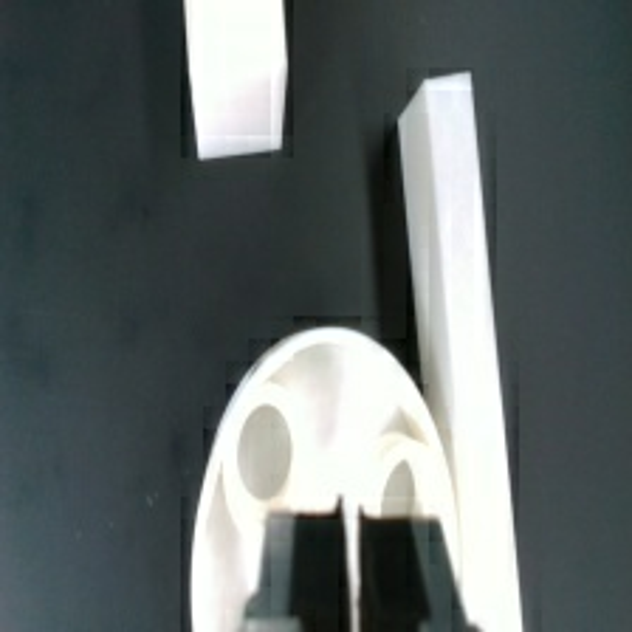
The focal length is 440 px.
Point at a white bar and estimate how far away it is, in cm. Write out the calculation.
Location: (438, 131)
Endpoints: (420, 359), (496, 351)
Span in pixels = √((496 − 420)² + (359 − 351)²) = 76 px
Physical span ≈ 3.3 cm
Depth = focal length × physical span ÷ span in pixels = 440 × 3.3 ÷ 76 = 19.1 cm
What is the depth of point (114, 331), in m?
0.18
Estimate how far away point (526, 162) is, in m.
0.23
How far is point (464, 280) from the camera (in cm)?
18.3
